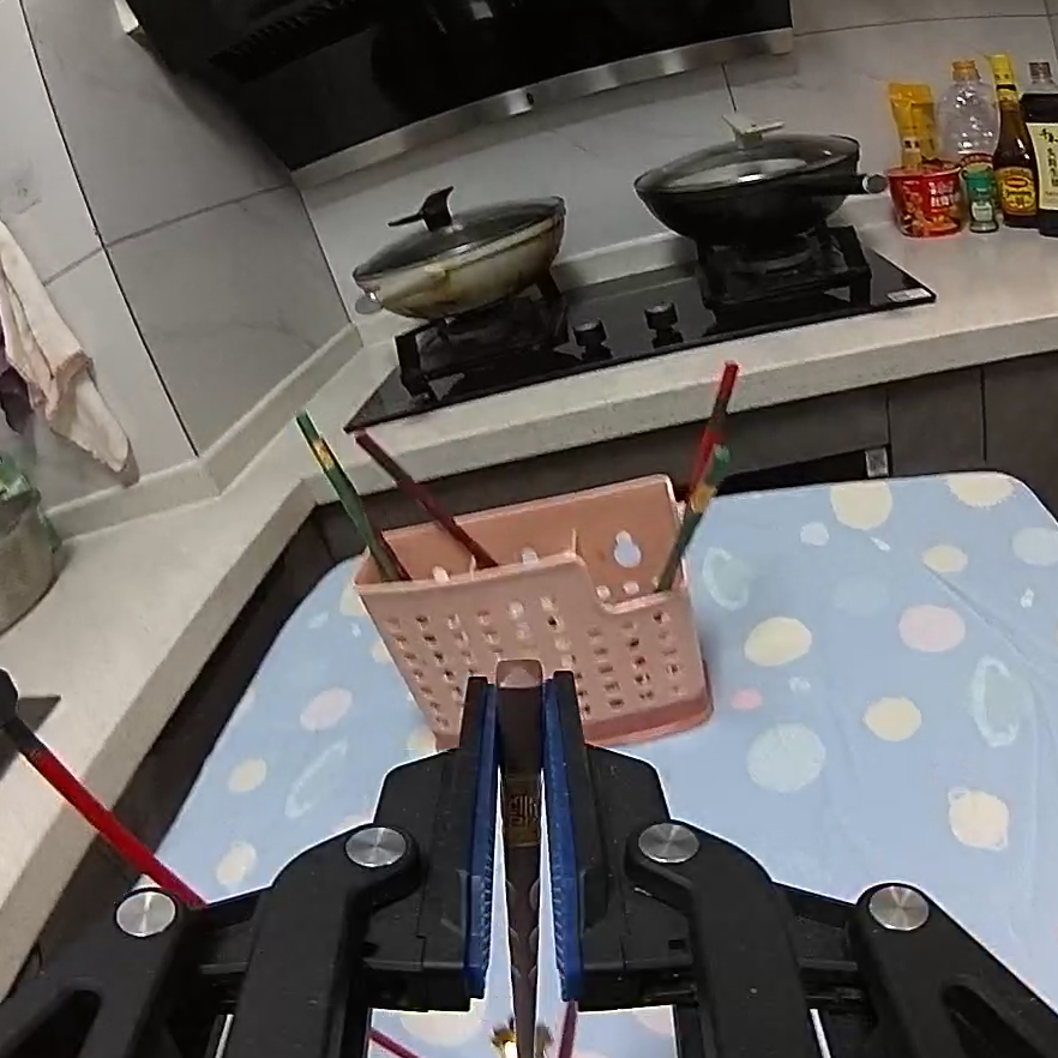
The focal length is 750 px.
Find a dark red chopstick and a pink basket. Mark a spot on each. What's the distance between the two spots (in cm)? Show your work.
Dark red chopstick: pixel (413, 488), depth ~ 43.7 cm
Pink basket: pixel (573, 602), depth ~ 39.5 cm
Gap across the image ~ 11.1 cm
Depth gap = 43.7 - 39.5 = 4.2 cm
Straight-line distance = sqrt(gap across the image**2 + depth gap**2) = sqrt(11.1**2 + 4.2**2) = 11.9 cm
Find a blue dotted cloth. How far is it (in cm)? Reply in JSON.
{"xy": [939, 705], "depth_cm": 38.2}
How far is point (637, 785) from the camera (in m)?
0.093
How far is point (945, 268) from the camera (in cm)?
83.3
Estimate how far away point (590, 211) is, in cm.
121.5
